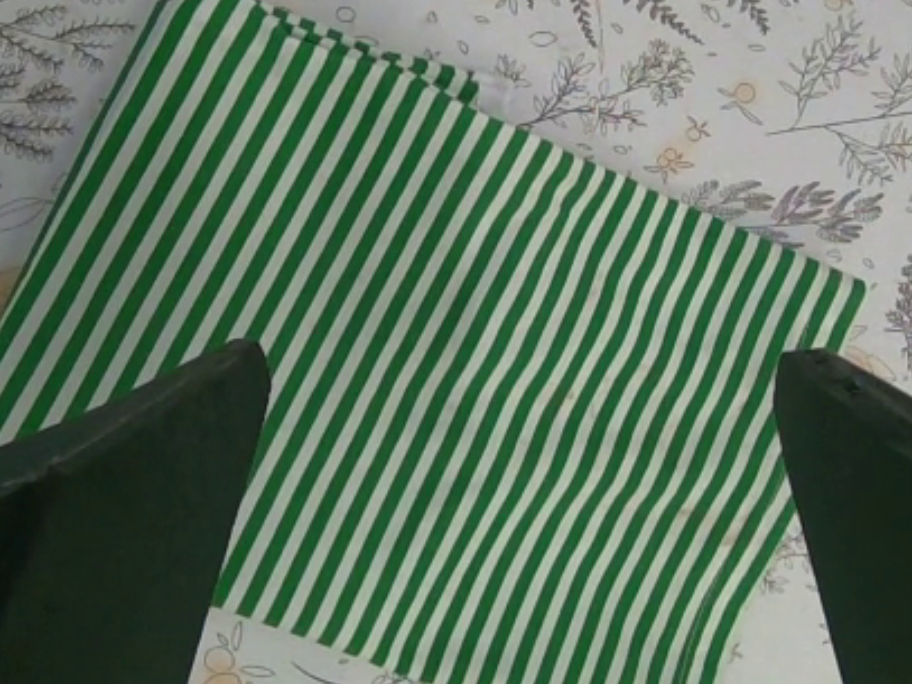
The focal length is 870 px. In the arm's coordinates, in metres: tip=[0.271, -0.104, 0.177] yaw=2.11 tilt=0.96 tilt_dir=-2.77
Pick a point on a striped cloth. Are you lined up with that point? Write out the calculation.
Striped cloth: at (516, 501)
Where the gripper would land if it went straight down: (419, 336)
Error right in the picture ≈ 0.035 m
Error up in the picture ≈ -0.058 m
Picture right, in the arm's axes = (cos(yaw), sin(yaw)) = (cos(2.11), sin(2.11)) = (-0.513, 0.858)
Picture up, in the arm's axes = (-sin(yaw), cos(yaw)) = (-0.858, -0.513)
Move = error right × picture right + error up × picture up = 0.035 × (-0.513, 0.858) + (-0.058) × (-0.858, -0.513) = (0.032, 0.060) m
New position = tip + move = (0.271, -0.104) + (0.032, 0.060) = (0.303, -0.044) m
Distance to move = √(0.032² + 0.060²) = 0.068 m
Lined up (within 0.02 m)? 0.068 ≥ 0.02, so no
